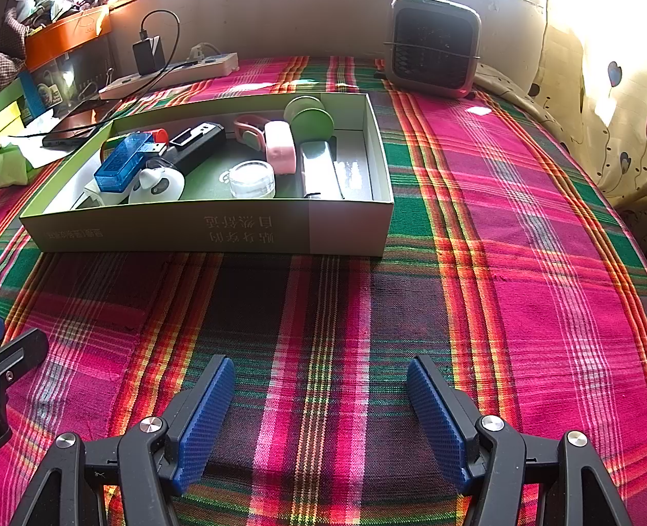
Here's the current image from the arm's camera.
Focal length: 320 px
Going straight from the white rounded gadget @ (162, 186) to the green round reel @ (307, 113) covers 110 mm.
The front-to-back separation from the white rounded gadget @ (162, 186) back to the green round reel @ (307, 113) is 36 mm.
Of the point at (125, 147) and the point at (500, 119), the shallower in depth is the point at (125, 147).
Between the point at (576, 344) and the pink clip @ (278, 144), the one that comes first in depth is the point at (576, 344).
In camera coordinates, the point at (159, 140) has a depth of 209 mm.
